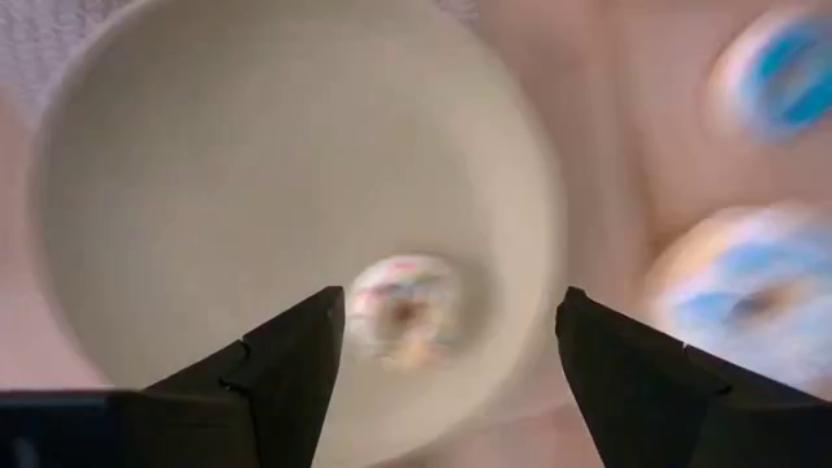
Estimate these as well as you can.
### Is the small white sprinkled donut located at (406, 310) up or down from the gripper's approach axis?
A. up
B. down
B

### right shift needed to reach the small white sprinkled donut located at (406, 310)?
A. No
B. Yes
A

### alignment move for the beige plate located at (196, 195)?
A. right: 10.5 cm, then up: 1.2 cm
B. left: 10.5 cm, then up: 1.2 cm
B

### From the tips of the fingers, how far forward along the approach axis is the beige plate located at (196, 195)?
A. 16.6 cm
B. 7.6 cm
B

